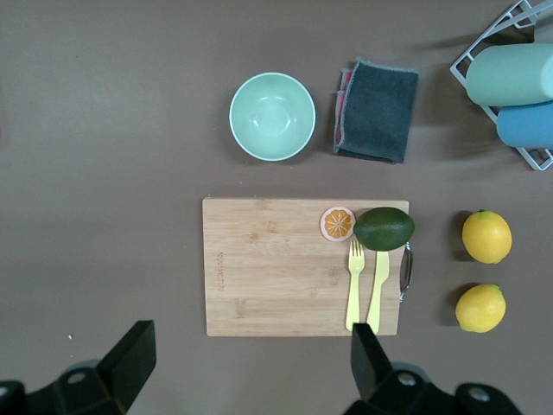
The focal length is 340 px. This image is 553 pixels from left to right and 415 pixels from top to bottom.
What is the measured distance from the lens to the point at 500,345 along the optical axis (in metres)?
0.602

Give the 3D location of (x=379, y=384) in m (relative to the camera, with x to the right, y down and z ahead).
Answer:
(0.033, 0.057, 0.107)

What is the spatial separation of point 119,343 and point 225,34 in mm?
486

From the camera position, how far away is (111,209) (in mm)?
541

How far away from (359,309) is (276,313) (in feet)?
0.469

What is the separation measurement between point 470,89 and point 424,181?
15.0 cm

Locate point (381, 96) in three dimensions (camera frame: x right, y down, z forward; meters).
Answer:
(0.155, -0.169, 0.502)

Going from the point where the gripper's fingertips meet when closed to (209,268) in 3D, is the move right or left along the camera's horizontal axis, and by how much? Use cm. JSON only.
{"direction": "left", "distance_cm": 10.3}

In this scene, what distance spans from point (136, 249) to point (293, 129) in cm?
32.2

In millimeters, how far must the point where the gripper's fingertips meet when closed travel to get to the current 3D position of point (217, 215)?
384

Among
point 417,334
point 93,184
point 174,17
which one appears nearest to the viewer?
point 174,17

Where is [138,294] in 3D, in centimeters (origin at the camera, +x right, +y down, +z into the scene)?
(-23.9, 14.6, 56.8)

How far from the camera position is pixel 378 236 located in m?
0.488

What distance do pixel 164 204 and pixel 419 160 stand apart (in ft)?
1.373

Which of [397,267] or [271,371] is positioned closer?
[397,267]

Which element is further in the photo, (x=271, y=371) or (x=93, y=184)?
(x=271, y=371)

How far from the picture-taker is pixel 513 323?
23.41 inches

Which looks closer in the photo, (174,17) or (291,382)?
(174,17)

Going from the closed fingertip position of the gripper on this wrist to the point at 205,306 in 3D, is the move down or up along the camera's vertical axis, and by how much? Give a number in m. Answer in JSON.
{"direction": "down", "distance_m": 0.108}

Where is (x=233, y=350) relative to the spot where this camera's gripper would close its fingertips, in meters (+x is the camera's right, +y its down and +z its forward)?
(-0.069, 0.191, 0.427)

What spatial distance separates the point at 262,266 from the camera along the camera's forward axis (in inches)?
21.69

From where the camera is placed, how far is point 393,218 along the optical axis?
48.6 centimetres

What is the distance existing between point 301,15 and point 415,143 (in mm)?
263

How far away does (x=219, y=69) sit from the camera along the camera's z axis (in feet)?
1.663

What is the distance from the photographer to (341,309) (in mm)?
571

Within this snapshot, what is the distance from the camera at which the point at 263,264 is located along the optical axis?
0.550 m

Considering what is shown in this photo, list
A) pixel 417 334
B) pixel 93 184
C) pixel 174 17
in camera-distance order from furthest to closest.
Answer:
pixel 417 334 > pixel 93 184 > pixel 174 17
